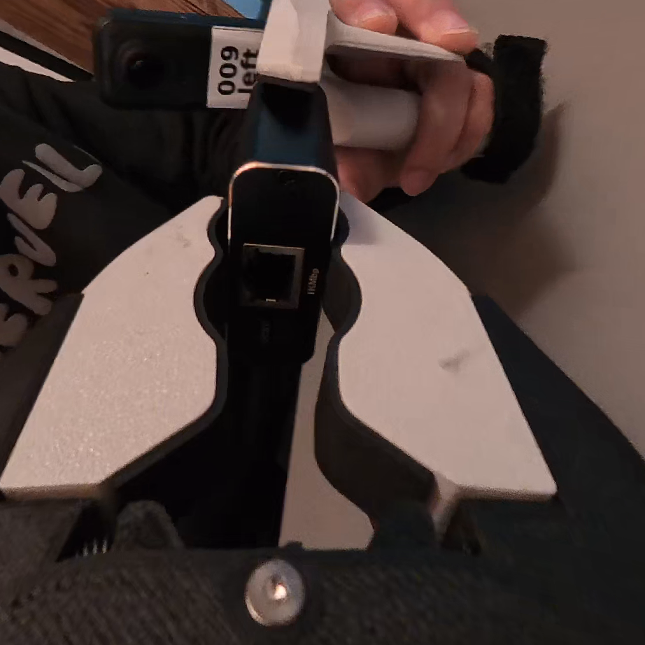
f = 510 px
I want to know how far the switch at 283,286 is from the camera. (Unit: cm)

11.3 cm

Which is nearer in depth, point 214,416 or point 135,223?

Point 214,416

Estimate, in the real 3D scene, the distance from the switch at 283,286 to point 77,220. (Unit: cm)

31.7 cm

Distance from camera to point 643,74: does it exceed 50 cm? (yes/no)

No

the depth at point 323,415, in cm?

8.3 cm

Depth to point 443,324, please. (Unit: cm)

9.1 cm

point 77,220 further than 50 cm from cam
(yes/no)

No

